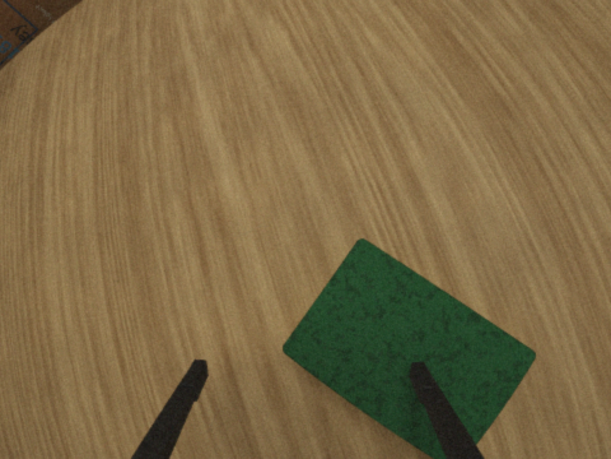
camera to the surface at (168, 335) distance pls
197 mm

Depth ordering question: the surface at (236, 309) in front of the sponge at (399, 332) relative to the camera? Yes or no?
no

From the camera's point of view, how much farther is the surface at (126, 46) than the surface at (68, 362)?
67 mm

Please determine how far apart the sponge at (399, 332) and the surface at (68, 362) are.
220 mm

